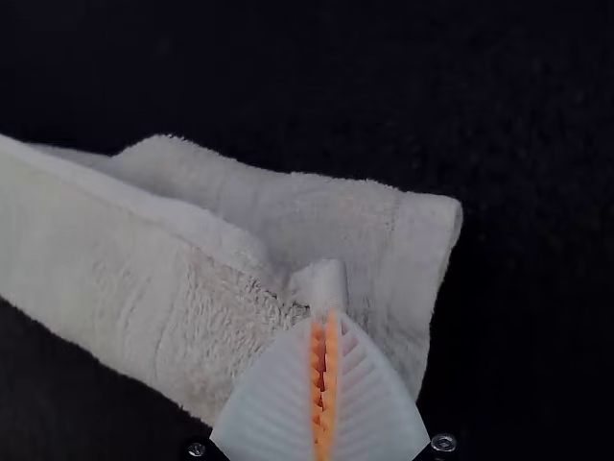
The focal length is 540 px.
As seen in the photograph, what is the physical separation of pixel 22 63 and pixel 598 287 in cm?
43.3

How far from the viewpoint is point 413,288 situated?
13.6 cm

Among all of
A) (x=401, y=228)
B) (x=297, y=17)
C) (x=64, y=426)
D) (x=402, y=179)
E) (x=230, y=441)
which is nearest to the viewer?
(x=230, y=441)

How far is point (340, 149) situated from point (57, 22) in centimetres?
29.5

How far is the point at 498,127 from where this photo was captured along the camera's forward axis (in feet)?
0.586

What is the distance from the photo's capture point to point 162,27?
27.3 cm

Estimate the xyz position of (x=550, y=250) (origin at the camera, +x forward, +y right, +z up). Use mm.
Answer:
(163, 80, -3)

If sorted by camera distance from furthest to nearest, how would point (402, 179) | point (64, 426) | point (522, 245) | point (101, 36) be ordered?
point (101, 36) > point (64, 426) > point (402, 179) > point (522, 245)

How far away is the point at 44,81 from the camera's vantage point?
12.98 inches

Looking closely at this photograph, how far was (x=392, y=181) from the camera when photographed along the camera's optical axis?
0.194 meters

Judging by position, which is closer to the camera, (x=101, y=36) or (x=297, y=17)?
(x=297, y=17)

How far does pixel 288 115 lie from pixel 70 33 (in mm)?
226

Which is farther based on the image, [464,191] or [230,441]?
[464,191]

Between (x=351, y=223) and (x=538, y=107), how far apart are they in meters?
0.088

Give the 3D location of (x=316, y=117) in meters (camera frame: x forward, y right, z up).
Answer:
(0.214, 0.001, 0.050)

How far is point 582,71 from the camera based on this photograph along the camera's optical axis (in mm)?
166

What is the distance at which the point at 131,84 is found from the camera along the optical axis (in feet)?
0.901

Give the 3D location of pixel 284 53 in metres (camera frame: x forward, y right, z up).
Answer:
(0.228, -0.013, 0.085)

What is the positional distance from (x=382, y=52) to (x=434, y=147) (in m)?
0.049

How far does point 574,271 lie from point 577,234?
0.041ft

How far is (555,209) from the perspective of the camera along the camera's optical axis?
0.164 metres

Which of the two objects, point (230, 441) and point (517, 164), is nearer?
point (230, 441)

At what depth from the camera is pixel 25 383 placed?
281mm
